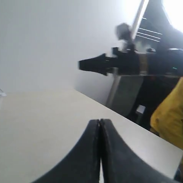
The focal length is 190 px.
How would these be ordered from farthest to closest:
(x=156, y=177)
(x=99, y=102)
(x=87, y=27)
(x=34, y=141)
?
1. (x=99, y=102)
2. (x=87, y=27)
3. (x=34, y=141)
4. (x=156, y=177)

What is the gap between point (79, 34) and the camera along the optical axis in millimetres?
1019

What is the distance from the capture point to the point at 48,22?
0.833 m

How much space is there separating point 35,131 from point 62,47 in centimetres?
49.0

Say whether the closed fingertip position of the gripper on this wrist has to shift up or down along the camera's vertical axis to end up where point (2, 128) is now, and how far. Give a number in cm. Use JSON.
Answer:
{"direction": "down", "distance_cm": 8.7}

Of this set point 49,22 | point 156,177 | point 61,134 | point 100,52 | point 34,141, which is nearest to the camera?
point 156,177

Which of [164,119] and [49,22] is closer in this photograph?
[49,22]

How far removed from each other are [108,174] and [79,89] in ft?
3.975

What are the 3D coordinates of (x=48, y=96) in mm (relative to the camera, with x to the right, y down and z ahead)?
(-220, 24, 965)

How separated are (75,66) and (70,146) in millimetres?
598

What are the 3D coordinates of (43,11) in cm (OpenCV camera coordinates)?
(-20.1, -33.8, 78.8)

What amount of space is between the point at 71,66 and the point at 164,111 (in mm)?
649

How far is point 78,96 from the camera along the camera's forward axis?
112.9 centimetres

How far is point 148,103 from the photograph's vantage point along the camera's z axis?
250.7 centimetres

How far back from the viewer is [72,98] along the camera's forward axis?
1057 millimetres

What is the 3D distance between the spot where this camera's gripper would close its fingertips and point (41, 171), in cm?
42.0

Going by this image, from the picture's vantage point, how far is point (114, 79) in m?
1.677

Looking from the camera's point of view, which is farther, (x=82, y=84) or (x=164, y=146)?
(x=82, y=84)

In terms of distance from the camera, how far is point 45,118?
0.736 metres

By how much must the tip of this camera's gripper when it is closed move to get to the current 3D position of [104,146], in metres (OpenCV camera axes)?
(0.001, -0.001, -0.032)

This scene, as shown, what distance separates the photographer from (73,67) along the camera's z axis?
111.2cm

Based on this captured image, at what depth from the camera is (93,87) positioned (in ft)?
4.623

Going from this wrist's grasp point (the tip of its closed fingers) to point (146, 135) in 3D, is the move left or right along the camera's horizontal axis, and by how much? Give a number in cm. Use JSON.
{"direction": "right", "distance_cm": 26.1}

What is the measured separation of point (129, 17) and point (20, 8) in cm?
87.3

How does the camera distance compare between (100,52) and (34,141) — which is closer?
(34,141)

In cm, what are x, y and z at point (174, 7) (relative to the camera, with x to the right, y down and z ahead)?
(61.6, -62.5, 136.3)

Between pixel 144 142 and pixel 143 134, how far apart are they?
0.307 feet
